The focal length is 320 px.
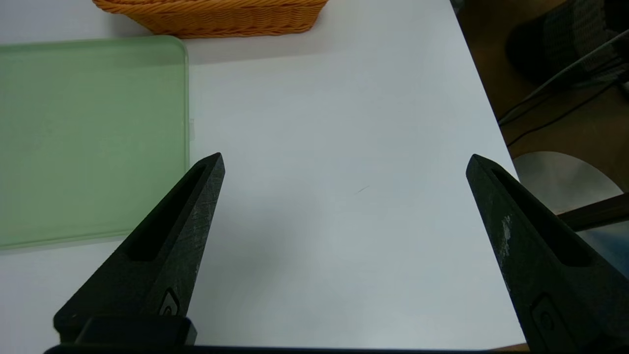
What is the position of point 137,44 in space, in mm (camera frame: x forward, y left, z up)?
(421, 239, 179)

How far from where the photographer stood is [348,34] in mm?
455

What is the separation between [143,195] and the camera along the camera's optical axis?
356 mm

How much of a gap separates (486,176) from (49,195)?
1.409ft

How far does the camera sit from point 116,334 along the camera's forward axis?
0.054 m

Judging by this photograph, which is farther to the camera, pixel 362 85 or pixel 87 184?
pixel 362 85

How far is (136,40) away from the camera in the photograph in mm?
419

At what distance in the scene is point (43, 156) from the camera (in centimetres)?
36.4

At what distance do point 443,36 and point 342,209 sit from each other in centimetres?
30.8

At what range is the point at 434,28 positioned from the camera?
46.9 cm

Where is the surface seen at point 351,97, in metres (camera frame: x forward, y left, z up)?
(0.418, -0.044, 0.107)

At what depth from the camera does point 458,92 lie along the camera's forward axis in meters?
0.432

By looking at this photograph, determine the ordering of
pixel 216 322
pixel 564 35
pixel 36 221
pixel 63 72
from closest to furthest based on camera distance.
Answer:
pixel 216 322 → pixel 36 221 → pixel 63 72 → pixel 564 35

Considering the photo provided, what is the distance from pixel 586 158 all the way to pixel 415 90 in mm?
1234

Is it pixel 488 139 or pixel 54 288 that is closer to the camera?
pixel 54 288

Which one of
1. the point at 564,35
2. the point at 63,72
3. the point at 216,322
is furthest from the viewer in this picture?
the point at 564,35

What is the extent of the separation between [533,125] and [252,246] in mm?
1358

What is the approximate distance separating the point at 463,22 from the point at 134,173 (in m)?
1.550

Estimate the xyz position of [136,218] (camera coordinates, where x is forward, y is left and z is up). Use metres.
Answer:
(0.347, 0.198, -0.043)

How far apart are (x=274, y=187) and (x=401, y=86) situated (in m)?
0.220

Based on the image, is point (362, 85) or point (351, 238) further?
point (362, 85)

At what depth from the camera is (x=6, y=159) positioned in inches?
14.17

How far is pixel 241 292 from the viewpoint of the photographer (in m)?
0.329
